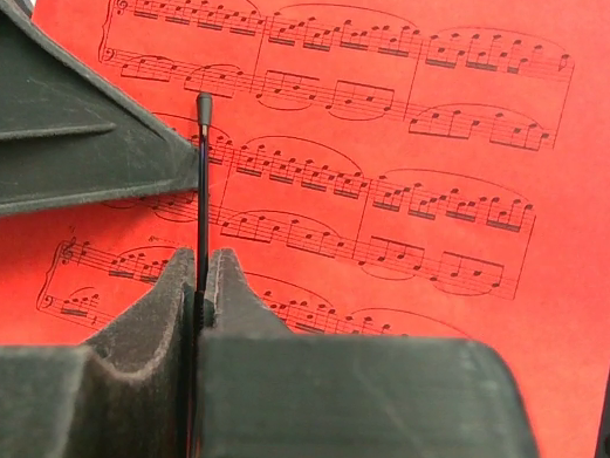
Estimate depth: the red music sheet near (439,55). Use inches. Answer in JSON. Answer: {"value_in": 6.0}
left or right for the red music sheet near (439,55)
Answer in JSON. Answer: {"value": "right"}
